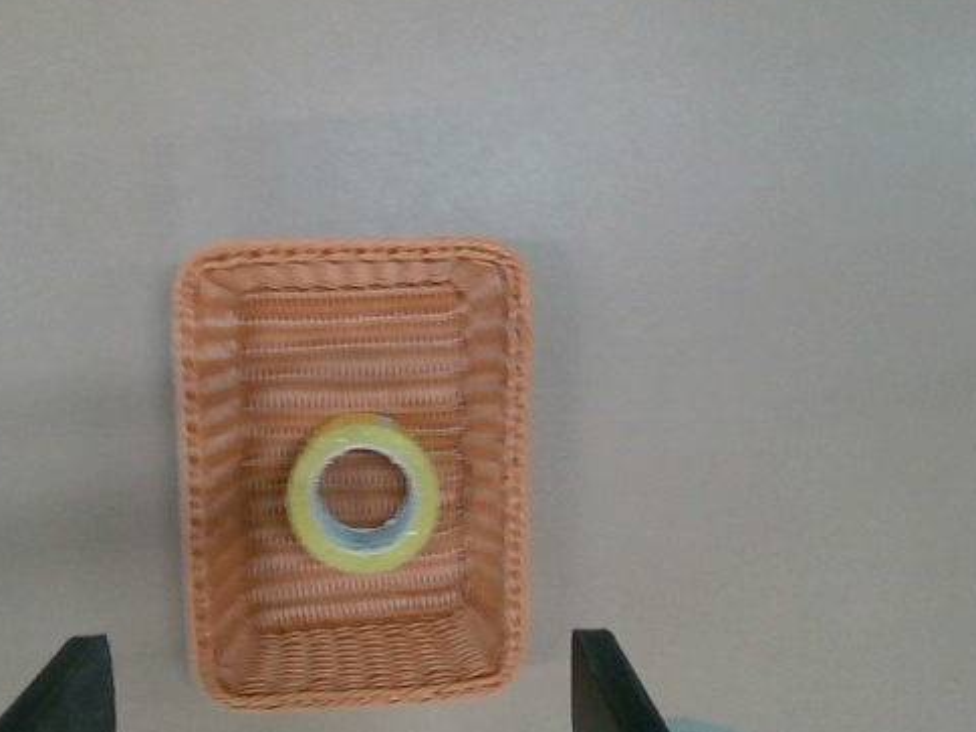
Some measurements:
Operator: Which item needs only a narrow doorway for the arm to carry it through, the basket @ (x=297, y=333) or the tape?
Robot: the tape
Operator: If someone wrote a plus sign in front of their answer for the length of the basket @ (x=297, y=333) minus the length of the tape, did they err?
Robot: no
